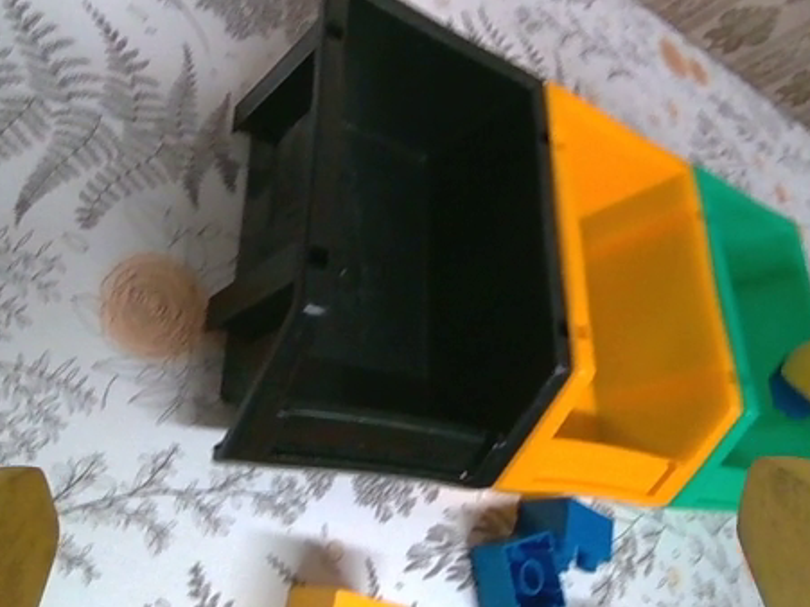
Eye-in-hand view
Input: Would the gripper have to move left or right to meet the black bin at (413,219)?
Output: right
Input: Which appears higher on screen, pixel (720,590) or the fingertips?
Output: the fingertips
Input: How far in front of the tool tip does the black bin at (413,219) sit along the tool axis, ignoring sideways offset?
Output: 252 mm
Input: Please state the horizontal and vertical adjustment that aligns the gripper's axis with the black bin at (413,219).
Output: 13 mm to the right, then 74 mm down
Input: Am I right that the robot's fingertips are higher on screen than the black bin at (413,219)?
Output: no
